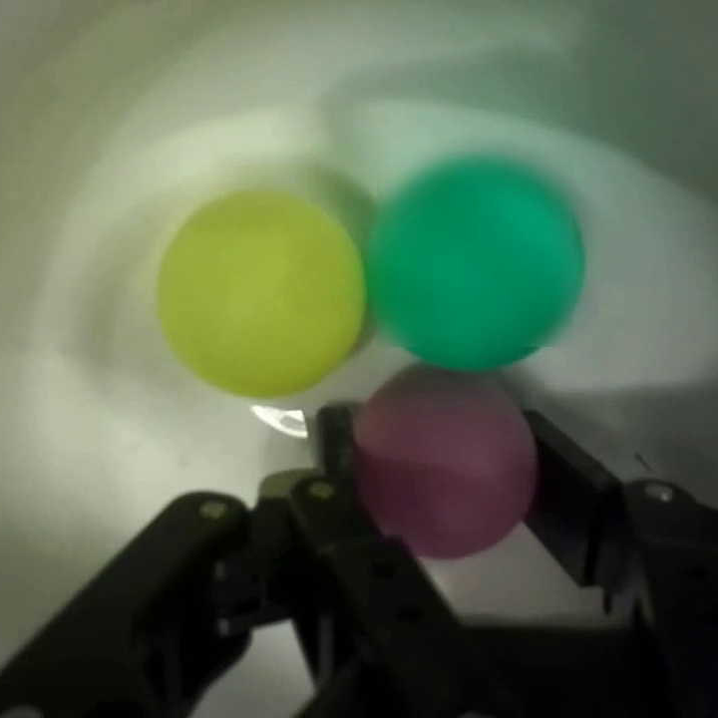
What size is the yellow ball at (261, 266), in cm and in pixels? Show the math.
Real size ≈ 4.1 cm
Opposite edges: (261, 191), (261, 397)
Size in pixels = 397 - 191 = 206 px
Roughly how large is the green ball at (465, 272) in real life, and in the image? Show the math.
Real size ≈ 4.0 cm
Opposite edges: (401, 343), (548, 183)
Size in pixels = √((548 - 401)² + (343 - 183)²) = 217 px
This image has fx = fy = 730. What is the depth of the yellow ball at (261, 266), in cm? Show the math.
Distance = focal length · real size / size in pixels = 730 · 4.1 / 206 = 14.5 cm
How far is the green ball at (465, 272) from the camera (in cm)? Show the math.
Distance = focal length · real size / size in pixels = 730 · 4.0 / 217 = 13.5 cm
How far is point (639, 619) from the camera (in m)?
0.092
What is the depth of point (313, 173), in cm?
14.5
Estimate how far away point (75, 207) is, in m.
0.137
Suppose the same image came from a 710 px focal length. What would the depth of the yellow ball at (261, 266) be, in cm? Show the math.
Distance = focal length · real size / size in pixels = 710 · 4.1 / 206 = 14.1 cm
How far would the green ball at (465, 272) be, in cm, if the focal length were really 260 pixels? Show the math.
Distance = focal length · real size / size in pixels = 260 · 4.0 / 217 = 4.8 cm
